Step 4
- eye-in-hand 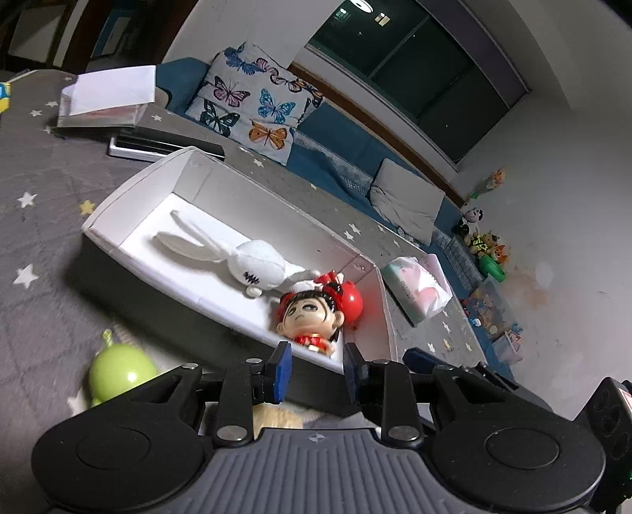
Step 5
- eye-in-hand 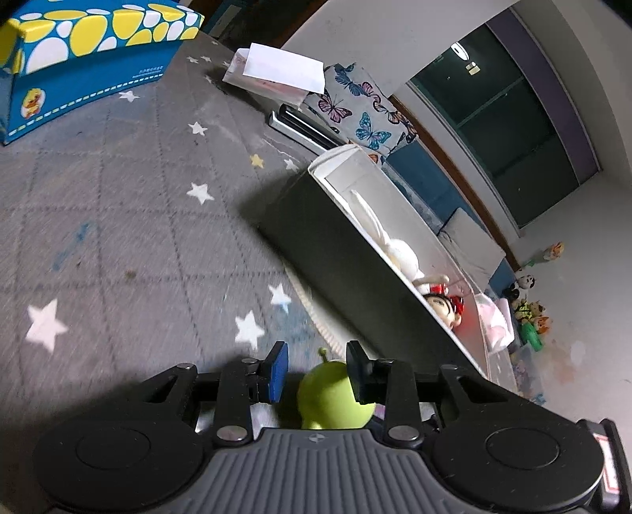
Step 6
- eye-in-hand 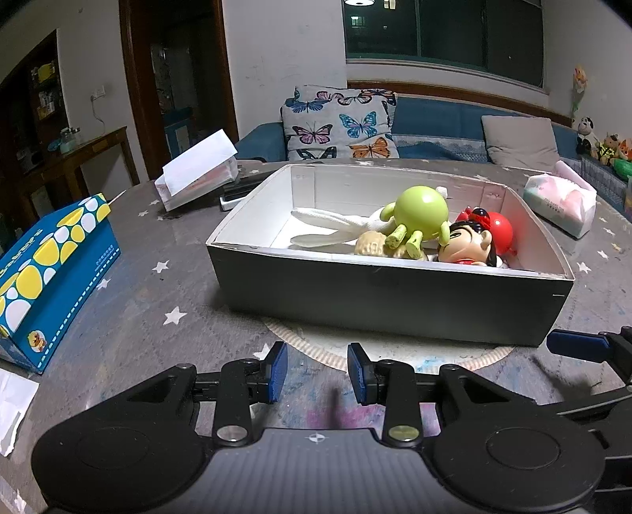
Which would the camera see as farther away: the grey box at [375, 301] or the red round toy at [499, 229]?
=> The red round toy
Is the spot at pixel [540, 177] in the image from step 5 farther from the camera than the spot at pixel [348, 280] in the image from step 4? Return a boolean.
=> True
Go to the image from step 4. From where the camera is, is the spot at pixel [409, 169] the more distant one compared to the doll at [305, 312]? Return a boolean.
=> True
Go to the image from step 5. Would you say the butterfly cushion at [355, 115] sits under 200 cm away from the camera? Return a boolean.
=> True
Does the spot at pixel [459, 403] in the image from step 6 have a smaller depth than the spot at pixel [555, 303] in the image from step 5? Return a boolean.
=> True
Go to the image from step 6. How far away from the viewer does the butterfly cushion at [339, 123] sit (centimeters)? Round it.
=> Approximately 144 cm
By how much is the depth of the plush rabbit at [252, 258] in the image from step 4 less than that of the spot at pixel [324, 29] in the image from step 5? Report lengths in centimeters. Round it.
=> 114 cm
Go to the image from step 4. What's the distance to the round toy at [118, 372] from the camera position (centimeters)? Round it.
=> Approximately 13 cm
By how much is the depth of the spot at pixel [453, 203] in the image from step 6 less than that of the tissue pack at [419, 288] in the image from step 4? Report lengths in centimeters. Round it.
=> 16 cm
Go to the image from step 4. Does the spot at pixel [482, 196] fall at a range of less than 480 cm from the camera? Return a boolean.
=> True
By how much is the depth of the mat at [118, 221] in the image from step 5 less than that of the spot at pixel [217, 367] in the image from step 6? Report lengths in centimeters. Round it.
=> 5 cm
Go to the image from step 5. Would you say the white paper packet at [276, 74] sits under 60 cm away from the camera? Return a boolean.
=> True
